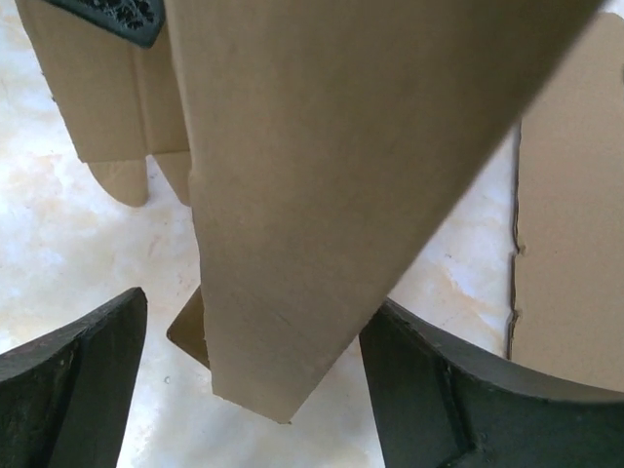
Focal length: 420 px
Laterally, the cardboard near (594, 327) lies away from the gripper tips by 15.6 cm to the right.
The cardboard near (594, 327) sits 19.1 cm from the camera.
